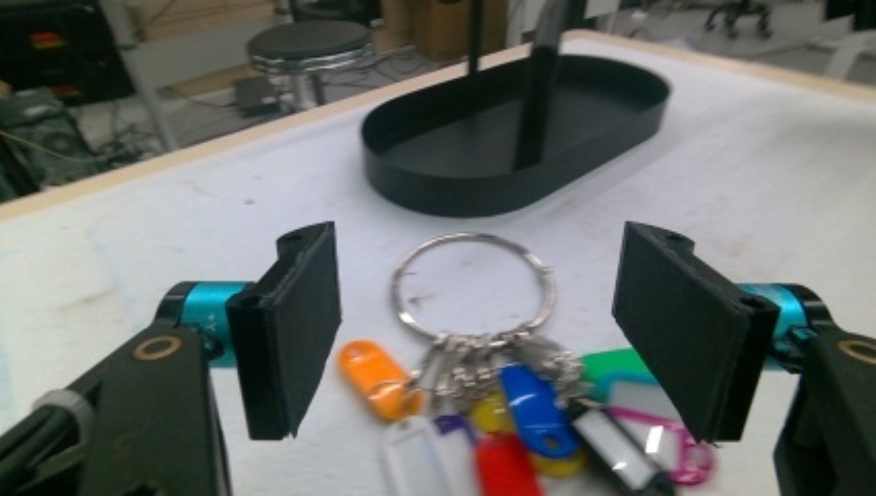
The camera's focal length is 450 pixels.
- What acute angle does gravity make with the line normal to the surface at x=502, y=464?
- About 3 deg
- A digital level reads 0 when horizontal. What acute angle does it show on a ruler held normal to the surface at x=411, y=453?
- About 78 deg
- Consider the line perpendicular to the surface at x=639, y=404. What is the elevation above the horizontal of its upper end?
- About 83 deg
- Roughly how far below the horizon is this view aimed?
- About 39 deg
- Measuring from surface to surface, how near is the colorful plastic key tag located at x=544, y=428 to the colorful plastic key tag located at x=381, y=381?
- About 3.2 cm
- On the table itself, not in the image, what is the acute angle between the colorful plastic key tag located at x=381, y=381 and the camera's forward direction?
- About 37 deg
